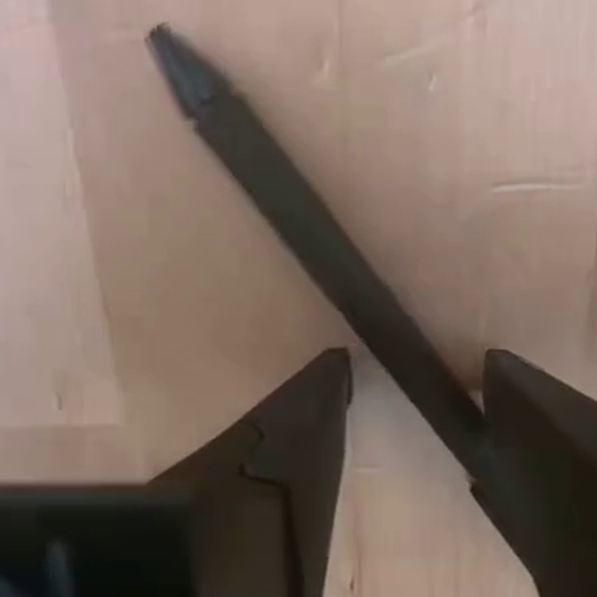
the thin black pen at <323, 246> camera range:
8.5 centimetres
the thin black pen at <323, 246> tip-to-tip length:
8.7 centimetres
